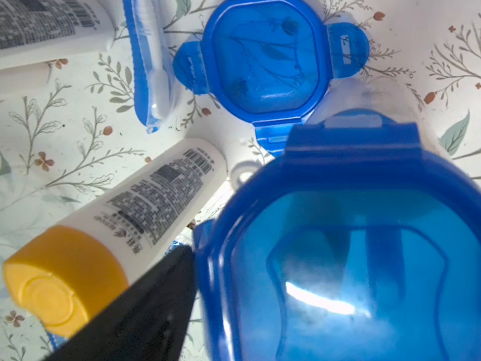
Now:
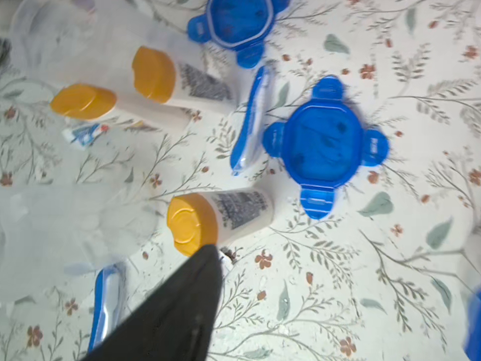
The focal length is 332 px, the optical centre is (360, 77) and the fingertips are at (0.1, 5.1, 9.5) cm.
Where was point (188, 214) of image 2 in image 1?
[46, 281]
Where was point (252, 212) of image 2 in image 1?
[187, 190]
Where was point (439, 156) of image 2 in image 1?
[443, 35]
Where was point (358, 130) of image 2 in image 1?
[316, 26]
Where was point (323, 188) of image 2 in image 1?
[286, 120]
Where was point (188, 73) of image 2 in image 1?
out of view
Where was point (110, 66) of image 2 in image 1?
out of view
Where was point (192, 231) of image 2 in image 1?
[67, 303]
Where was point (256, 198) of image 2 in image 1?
[191, 162]
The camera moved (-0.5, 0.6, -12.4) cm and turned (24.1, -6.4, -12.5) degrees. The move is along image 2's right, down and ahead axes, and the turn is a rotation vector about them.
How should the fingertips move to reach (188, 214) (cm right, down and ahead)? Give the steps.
Same point in image 1: (46, 281)
Lens distortion: small
Corrected for the turn = (46, 281) rotated by (-24.1, 6.4, 12.5) degrees = (-49, 399)
Shift in x = -49 - 188 = -237 px
Pixels from centre = -49 - 360 = -409 px
Depth = (focal length * move right - pixels from centre * move ahead) / shift = (332 * (-0.5) - (-409) * (-12.4)) / (-237) = (-166 - 5071.6) / (-237) = -5237.6 / (-237) = 22.1 cm
Right of the camera ≈ -11.5 cm
Down from the camera ≈ 8.5 cm
From the fingertips = (right, down, depth) - fingertips = (-11.5, 8.5, 22.1) - (0.1, 5.1, 9.5) = (-11.6, 3.4, 12.6) cm
Between the fingers? no
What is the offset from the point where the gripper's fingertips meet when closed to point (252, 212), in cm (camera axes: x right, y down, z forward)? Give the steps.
Same point in image 1: (187, 190)
Lens distortion: small
Corrected for the turn = (187, 190) rotated by (-24.1, 6.4, 12.5) degrees = (157, 319)
Shift in y = 319 - 212 = 107 px
Pixels from centre = 319 - 77 = 242 px
Depth = (focal length * move down - pixels from centre * move ahead) / shift = (332 * 0.6 - 242 * (-12.4)) / 107 = (199.2 - (-3000.8)) / 107 = 3200 / 107 = 29.9 cm
Right of the camera ≈ -9.8 cm
Down from the camera ≈ 11.3 cm
From the fingertips = (right, down, depth) - fingertips = (-9.8, 11.3, 29.9) - (0.1, 5.1, 9.5) = (-9.9, 6.2, 20.4) cm
Between the fingers? no
